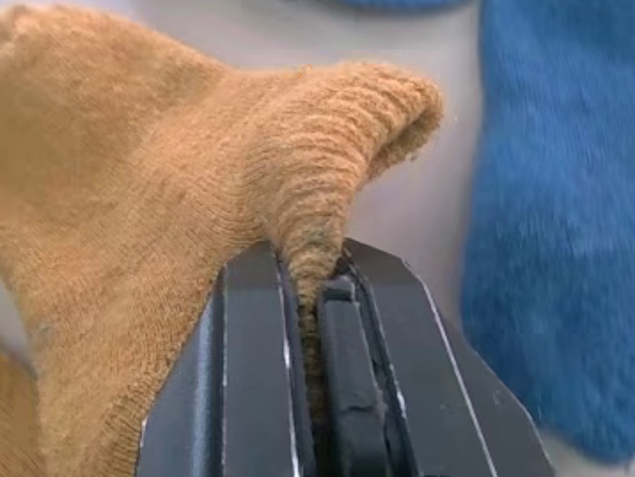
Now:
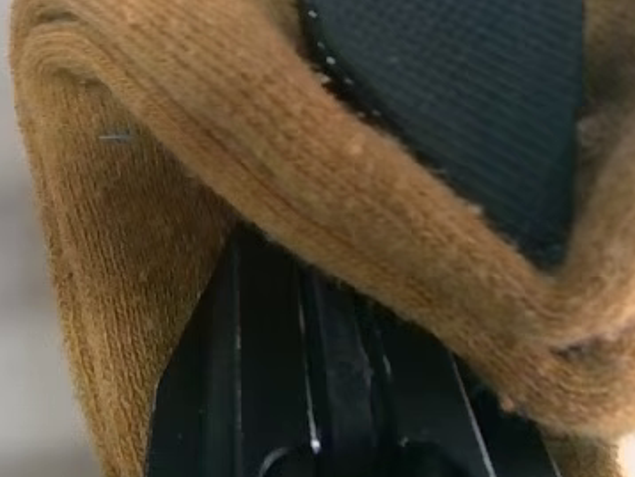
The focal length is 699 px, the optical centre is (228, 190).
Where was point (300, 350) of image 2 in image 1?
on the gripper
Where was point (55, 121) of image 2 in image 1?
moved
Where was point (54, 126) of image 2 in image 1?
moved
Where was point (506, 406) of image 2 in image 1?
on the gripper
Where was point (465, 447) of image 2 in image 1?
on the gripper
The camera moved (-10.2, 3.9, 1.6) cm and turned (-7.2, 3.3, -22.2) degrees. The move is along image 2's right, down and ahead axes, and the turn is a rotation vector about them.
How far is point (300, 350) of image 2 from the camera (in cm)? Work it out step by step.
Same point in image 1: it moves with the camera, so can't triangulate
Depth by eye ≈ 6.3 cm
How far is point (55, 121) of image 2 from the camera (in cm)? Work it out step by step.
Same point in image 1: it moved, so can't triangulate
Depth by eye ≈ 8.4 cm
